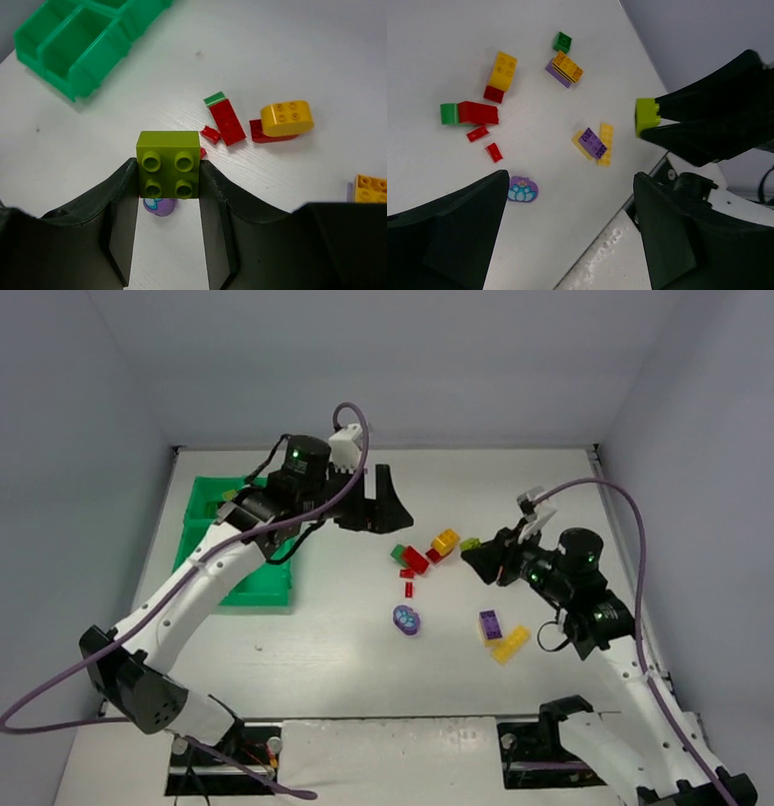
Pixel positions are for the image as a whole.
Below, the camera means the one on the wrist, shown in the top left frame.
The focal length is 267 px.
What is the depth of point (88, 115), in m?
0.515
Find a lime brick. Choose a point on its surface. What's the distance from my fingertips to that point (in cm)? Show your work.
Where the fingertips would meet: pixel (168, 164), depth ≈ 14.9 cm
Lime brick: pixel (168, 174), depth ≈ 13.1 cm
Forward = object depth - fingertip depth = 13.1 - 14.9 = -1.8 cm
Right of the fingertips ≈ 0.0 cm
Down from the fingertips ≈ 0.3 cm
Straight-line distance = √(forward² + right² + down²) = √((-1.8)² + 0.0² + 0.3²) = 1.8 cm
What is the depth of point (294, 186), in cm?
34.9
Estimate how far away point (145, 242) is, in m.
0.375
